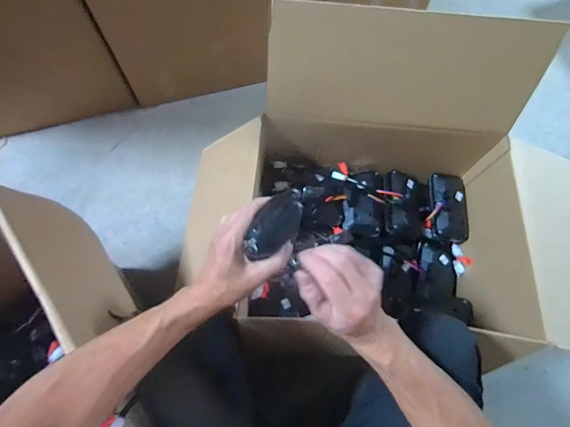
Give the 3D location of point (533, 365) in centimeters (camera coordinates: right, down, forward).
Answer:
(65.5, 40.3, 87.8)

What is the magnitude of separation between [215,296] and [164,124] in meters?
0.909

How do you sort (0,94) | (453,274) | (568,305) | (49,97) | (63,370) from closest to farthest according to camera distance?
(63,370) < (568,305) < (453,274) < (0,94) < (49,97)

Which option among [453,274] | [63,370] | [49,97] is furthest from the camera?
[49,97]

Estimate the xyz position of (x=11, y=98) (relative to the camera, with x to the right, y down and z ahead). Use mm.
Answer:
(-1218, -511, 1483)

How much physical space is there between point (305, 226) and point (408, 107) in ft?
1.148

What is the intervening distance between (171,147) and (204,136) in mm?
118

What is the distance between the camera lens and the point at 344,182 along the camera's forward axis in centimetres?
80.5

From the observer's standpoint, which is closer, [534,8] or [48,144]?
[48,144]

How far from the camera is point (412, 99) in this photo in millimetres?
724

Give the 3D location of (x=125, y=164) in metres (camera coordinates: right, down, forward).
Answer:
(-0.537, -0.166, 1.120)

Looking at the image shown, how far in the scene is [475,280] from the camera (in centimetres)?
76.4

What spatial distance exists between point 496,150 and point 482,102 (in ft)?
0.378

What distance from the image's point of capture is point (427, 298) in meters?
0.785

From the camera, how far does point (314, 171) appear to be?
2.691 feet

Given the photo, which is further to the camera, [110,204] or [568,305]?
[110,204]

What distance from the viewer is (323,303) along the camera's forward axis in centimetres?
36.7

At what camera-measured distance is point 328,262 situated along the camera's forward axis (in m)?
0.349

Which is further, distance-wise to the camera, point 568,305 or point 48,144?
point 48,144

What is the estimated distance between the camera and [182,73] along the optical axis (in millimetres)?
1068

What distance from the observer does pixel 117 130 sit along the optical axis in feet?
3.797

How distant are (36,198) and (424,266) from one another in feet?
2.677

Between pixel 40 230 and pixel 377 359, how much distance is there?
0.543 m
